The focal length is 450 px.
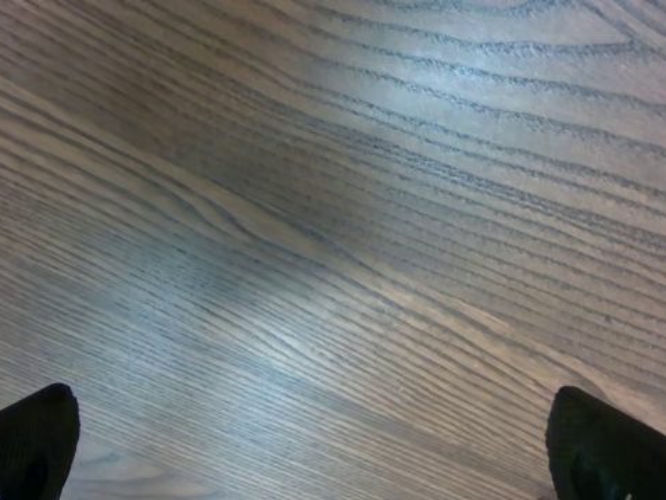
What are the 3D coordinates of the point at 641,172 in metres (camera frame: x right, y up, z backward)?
(0.127, 0.032, -0.192)

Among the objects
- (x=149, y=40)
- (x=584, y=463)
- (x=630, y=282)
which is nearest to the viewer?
(x=584, y=463)

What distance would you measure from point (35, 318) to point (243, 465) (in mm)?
132

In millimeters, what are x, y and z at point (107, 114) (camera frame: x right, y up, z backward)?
(-89, 53, -172)

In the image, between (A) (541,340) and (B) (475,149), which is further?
(A) (541,340)

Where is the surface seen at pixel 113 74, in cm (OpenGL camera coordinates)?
(-8.4, 6.7, -16.6)

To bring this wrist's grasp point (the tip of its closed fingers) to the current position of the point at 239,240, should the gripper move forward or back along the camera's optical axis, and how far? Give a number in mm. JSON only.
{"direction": "forward", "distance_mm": 99}

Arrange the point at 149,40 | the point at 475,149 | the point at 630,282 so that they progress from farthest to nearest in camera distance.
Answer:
the point at 630,282 > the point at 475,149 > the point at 149,40

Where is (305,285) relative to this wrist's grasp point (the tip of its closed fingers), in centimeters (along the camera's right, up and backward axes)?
(-0.6, 1.8, -10.9)

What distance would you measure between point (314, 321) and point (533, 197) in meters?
0.109

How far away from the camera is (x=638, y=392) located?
23.5 cm

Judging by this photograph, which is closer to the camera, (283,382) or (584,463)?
(584,463)

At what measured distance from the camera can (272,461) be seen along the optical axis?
24.3 cm

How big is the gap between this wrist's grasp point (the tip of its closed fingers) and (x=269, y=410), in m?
0.145

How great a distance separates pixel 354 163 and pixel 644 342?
16.7cm

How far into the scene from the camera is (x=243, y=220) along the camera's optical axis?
0.191m

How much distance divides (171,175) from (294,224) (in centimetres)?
5.5

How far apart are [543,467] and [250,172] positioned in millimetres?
223

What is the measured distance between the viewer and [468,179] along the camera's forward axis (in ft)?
0.621

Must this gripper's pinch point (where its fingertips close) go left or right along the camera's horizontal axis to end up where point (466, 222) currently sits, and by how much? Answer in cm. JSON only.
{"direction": "right", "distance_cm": 6.3}

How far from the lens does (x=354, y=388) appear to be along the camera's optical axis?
227 millimetres

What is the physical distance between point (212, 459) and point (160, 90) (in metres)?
0.189

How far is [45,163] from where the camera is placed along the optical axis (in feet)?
0.580

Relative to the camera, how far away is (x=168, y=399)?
224 mm

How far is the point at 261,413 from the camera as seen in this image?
0.754 ft

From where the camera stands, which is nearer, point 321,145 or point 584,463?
point 584,463

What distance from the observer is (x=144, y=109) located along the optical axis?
0.564 ft
